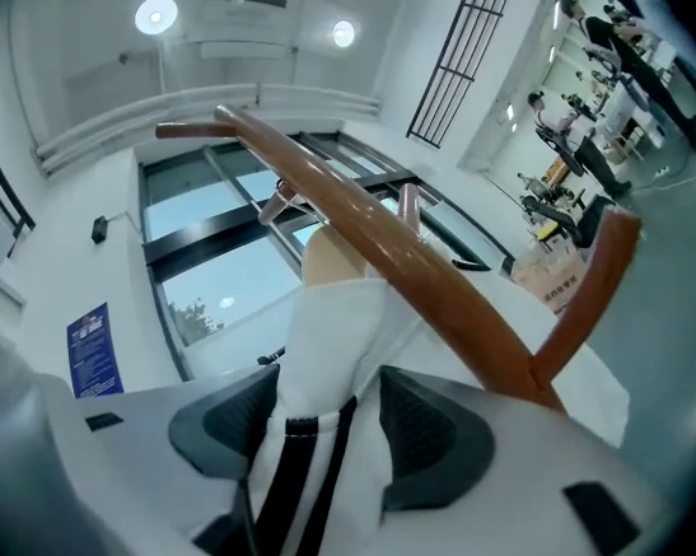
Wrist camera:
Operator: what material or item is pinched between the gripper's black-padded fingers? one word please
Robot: cloth
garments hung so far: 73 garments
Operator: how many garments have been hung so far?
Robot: 73 garments have been hung so far.
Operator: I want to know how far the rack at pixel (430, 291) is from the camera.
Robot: Maybe 0.11 m.
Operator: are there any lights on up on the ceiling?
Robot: yes, there are lights glowing on the ceiling.
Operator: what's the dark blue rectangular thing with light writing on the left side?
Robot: it's a sign or poster on the wall.
